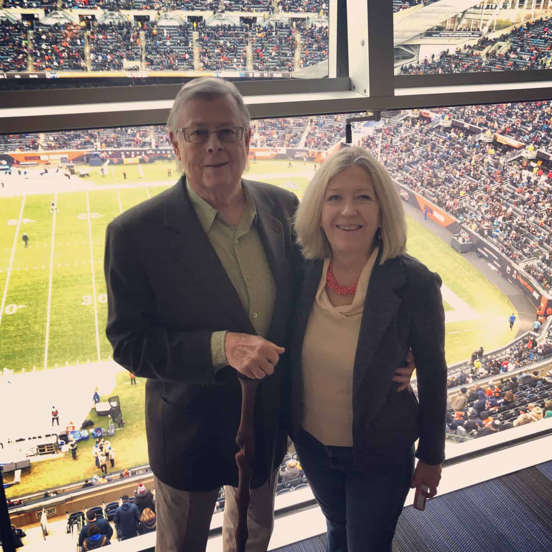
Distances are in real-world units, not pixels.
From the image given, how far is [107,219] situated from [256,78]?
87 centimetres

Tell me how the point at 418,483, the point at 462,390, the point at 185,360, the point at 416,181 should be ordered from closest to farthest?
the point at 185,360, the point at 418,483, the point at 416,181, the point at 462,390

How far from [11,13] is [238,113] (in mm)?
940

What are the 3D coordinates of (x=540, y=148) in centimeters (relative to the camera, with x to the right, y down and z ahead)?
(194, -94, 351)

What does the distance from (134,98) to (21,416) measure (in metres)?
2.06

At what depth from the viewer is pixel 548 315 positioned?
4676 millimetres

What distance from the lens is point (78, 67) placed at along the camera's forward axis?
174cm

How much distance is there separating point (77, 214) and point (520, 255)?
165 inches

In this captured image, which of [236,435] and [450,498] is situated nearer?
[236,435]

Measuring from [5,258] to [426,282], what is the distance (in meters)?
2.95

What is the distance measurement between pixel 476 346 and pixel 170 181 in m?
7.67

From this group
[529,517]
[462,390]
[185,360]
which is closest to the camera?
[185,360]

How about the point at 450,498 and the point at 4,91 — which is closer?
the point at 4,91

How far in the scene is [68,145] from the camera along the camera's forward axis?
2.04 metres

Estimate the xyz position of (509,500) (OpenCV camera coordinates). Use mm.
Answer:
(1227, 1179, 2516)

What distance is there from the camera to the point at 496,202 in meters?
5.25

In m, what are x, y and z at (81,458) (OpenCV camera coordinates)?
(-1.28, 1.20, 3.16)

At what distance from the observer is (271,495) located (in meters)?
1.76

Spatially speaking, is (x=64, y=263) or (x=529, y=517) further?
(x=64, y=263)

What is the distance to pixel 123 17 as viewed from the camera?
1.78m

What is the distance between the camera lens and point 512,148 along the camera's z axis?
3.63 meters

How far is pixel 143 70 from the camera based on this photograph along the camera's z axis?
1.83m

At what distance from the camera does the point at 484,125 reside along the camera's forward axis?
3.46m
